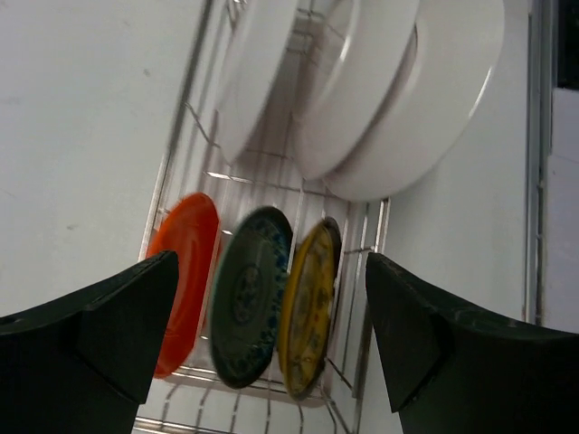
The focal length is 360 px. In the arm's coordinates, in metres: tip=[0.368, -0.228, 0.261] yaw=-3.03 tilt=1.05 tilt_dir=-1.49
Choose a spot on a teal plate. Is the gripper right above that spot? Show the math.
Teal plate: at (250, 279)
Spot straight below the gripper: (268, 271)
Gap right in the picture ≈ -0.015 m
Gap up in the picture ≈ -0.008 m
Picture right, in the arm's axes = (cos(yaw), sin(yaw)) = (cos(-3.03), sin(-3.03)) = (-0.994, -0.111)
Picture up, in the arm's axes = (-sin(yaw), cos(yaw)) = (0.111, -0.994)
Move = gap right * picture right + gap up * picture up = -0.015 * (-0.994, -0.111) + (-0.008) * (0.111, -0.994) = (0.014, 0.010) m
Goal = tip + move = (0.368, -0.228) + (0.014, 0.010) = (0.382, -0.218) m
Distance to move = sqrt(0.014^2 + 0.010^2) = 0.017 m
Lined up (within 0.02 m)? 0.017 < 0.02, so yes
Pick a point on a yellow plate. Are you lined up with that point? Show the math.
Yellow plate: at (306, 307)
Spot straight below the gripper: (268, 271)
Gap right in the picture ≈ 0.035 m
Gap up in the picture ≈ -0.033 m
Picture right, in the arm's axes = (cos(yaw), sin(yaw)) = (cos(-3.03), sin(-3.03)) = (-0.994, -0.111)
Picture up, in the arm's axes = (-sin(yaw), cos(yaw)) = (0.111, -0.994)
Move = gap right * picture right + gap up * picture up = 0.035 * (-0.994, -0.111) + (-0.033) * (0.111, -0.994) = (-0.038, 0.029) m
Goal = tip + move = (0.368, -0.228) + (-0.038, 0.029) = (0.330, -0.199) m
Distance to move = sqrt((-0.038)^2 + 0.029^2) = 0.048 m
Lined up (within 0.02 m)? 0.048 >= 0.02, so no
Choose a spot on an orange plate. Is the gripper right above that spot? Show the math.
Orange plate: at (187, 232)
Spot straight below the gripper: (268, 271)
Gap right in the picture ≈ -0.064 m
Gap up in the picture ≈ 0.028 m
Picture right, in the arm's axes = (cos(yaw), sin(yaw)) = (cos(-3.03), sin(-3.03)) = (-0.994, -0.111)
Picture up, in the arm's axes = (-sin(yaw), cos(yaw)) = (0.111, -0.994)
Move = gap right * picture right + gap up * picture up = -0.064 * (-0.994, -0.111) + 0.028 * (0.111, -0.994) = (0.067, -0.021) m
Goal = tip + move = (0.368, -0.228) + (0.067, -0.021) = (0.435, -0.249) m
Distance to move = sqrt(0.067^2 + (-0.021)^2) = 0.070 m
Lined up (within 0.02 m)? 0.070 >= 0.02, so no
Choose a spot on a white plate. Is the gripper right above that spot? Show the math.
White plate: at (429, 108)
Spot straight below the gripper: (268, 271)
Gap right in the picture ≈ 0.106 m
Gap up in the picture ≈ 0.105 m
Picture right, in the arm's axes = (cos(yaw), sin(yaw)) = (cos(-3.03), sin(-3.03)) = (-0.994, -0.111)
Picture up, in the arm's axes = (-sin(yaw), cos(yaw)) = (0.111, -0.994)
Move = gap right * picture right + gap up * picture up = 0.106 * (-0.994, -0.111) + 0.105 * (0.111, -0.994) = (-0.094, -0.116) m
Goal = tip + move = (0.368, -0.228) + (-0.094, -0.116) = (0.274, -0.344) m
Distance to move = sqrt((-0.094)^2 + (-0.116)^2) = 0.149 m
Lined up (within 0.02 m)? 0.149 >= 0.02, so no
